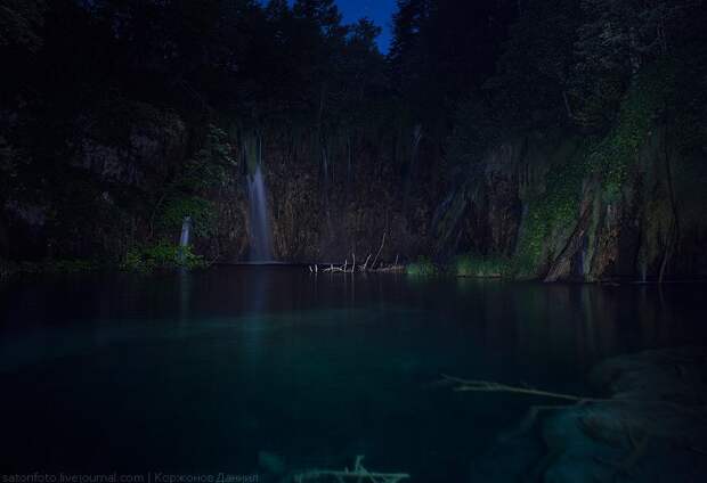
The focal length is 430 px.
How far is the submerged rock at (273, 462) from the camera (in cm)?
295.4
